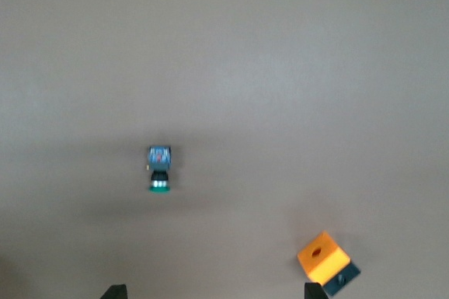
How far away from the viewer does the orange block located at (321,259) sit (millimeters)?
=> 517 millimeters.
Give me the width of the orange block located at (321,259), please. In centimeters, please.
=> 7.3 centimeters.
